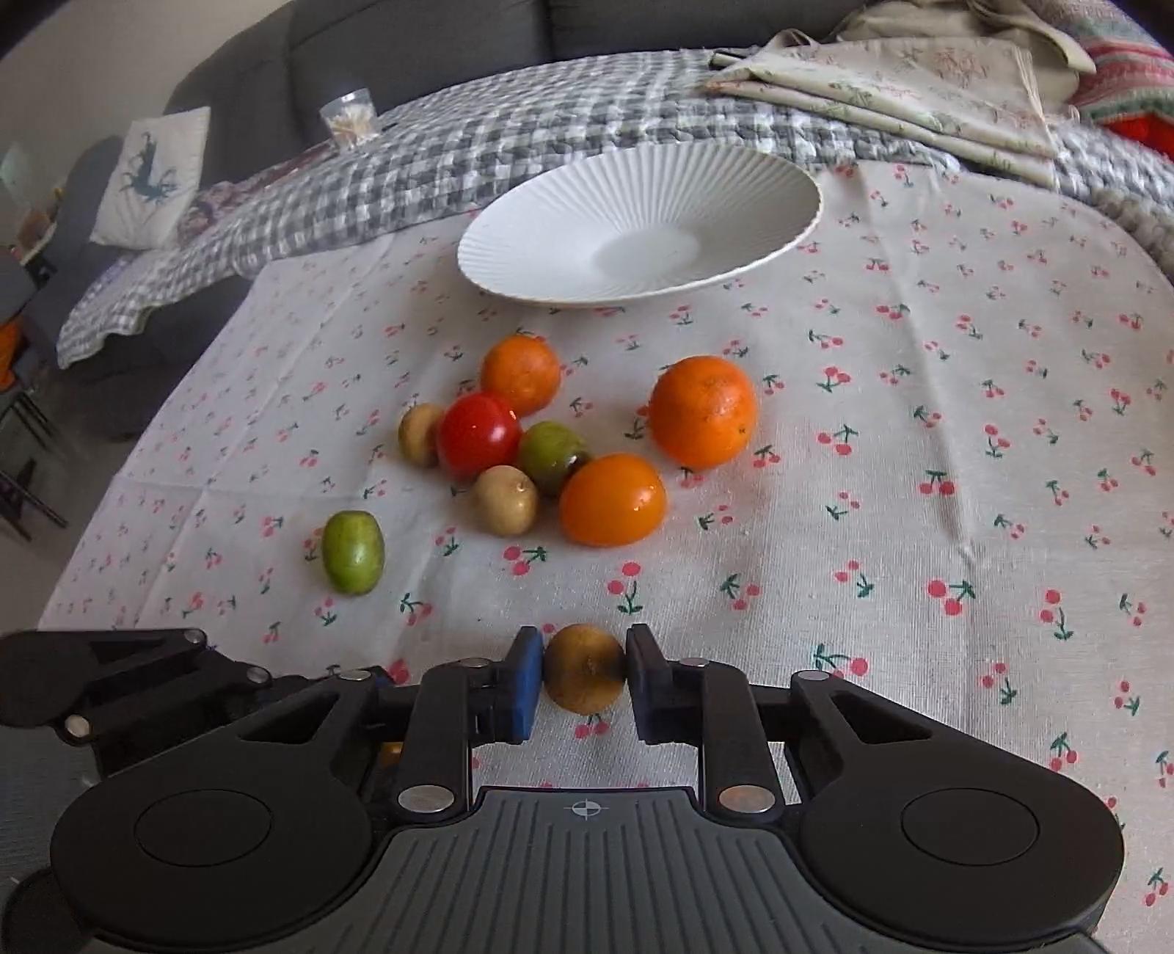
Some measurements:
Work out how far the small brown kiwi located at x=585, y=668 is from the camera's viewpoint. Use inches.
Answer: Roughly 5.5 in from the viewpoint.
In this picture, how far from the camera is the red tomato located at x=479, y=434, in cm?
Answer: That's 22.0 cm.
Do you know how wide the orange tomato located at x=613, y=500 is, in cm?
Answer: Close to 3.9 cm.
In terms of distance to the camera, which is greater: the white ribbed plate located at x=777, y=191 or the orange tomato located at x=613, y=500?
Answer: The farther one is the white ribbed plate.
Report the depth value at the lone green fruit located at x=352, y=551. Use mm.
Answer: Approximately 204 mm.
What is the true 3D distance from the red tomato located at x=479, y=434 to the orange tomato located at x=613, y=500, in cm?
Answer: Estimated: 6.8 cm.
